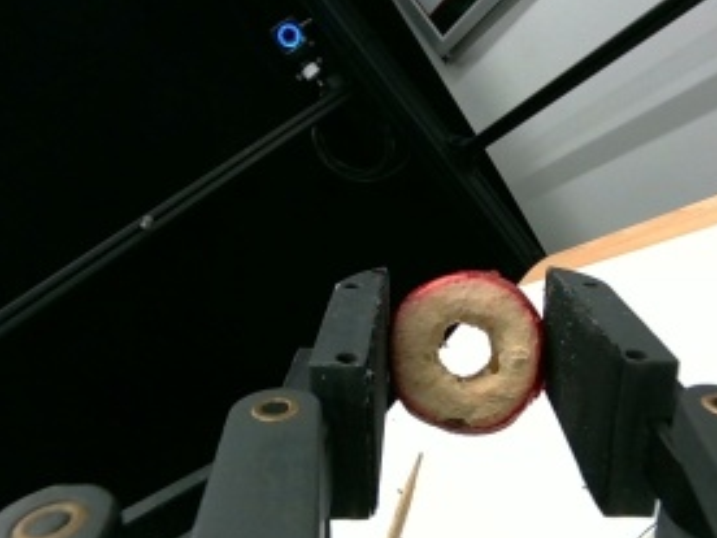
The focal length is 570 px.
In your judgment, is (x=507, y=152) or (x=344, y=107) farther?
(x=507, y=152)

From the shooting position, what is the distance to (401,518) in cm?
35.3

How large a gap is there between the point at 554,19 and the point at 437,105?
1.238 ft

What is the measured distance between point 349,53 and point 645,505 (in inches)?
57.81

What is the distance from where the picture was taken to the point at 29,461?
108.0 centimetres

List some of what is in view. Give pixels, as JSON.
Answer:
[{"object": "cored ring slice", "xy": [468, 352]}]

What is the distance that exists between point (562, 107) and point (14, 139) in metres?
1.32

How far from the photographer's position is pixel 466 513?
1.005 ft

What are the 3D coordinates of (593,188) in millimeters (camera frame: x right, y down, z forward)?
(693, -238, 1601)

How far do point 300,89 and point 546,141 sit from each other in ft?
2.39

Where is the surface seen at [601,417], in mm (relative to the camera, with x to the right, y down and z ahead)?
(32, 19, 70)

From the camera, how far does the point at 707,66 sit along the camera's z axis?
127.2cm

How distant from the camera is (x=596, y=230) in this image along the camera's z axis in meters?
1.65

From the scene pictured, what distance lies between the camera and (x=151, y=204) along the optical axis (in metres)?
1.25

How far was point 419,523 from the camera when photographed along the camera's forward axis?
33.3cm

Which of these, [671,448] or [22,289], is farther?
[22,289]

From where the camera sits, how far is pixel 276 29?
146.5 centimetres

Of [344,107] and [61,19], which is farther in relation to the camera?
[344,107]
